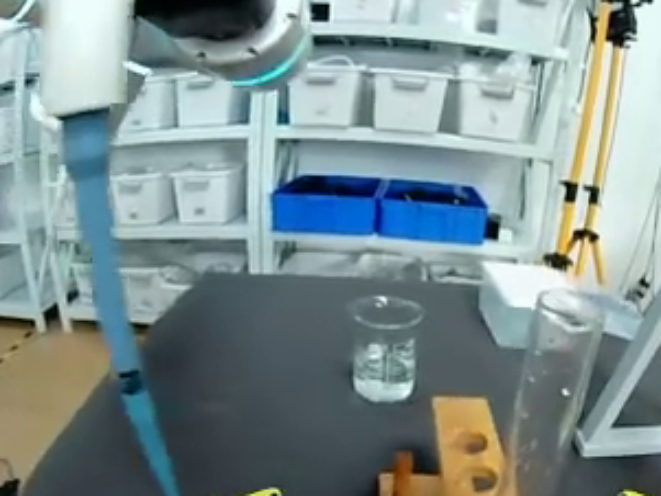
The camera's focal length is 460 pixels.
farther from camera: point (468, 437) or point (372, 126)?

I'd go with point (372, 126).

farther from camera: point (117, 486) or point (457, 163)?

I'd go with point (457, 163).

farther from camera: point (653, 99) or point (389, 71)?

I'd go with point (653, 99).

